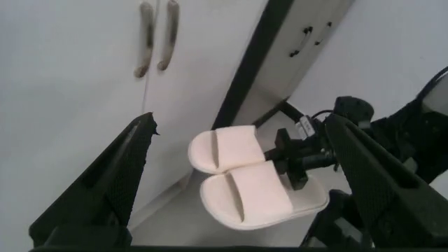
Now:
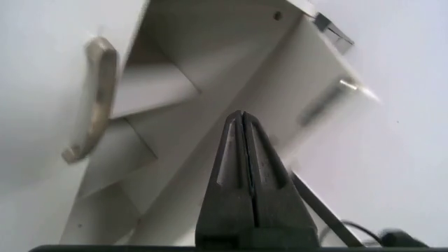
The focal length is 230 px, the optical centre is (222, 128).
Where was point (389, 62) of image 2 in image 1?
out of view
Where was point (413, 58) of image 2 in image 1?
out of view
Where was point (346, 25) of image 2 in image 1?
out of view
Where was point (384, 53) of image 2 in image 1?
out of view
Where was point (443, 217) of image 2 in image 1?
out of view
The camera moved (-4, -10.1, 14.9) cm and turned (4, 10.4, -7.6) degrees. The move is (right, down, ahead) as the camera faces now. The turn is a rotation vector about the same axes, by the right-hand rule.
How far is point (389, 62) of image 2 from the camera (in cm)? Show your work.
In image 1: out of view, so can't triangulate
Depth: about 73.7 cm
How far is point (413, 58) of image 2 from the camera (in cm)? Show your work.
In image 1: out of view, so can't triangulate
Depth: about 70.1 cm
